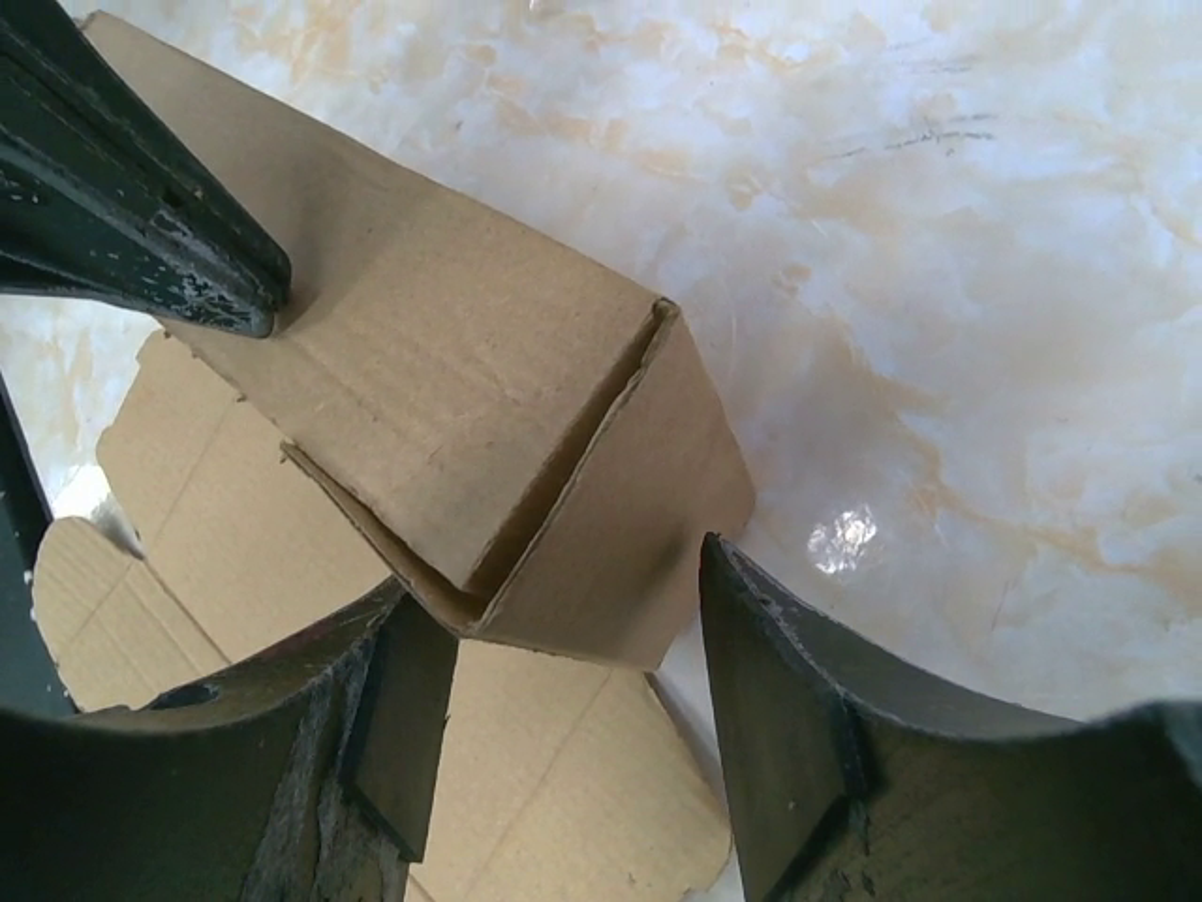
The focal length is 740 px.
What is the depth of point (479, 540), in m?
0.098
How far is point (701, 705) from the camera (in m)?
0.177
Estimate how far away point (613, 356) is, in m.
0.100
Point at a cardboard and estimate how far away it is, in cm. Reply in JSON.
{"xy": [502, 408], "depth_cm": 10.4}
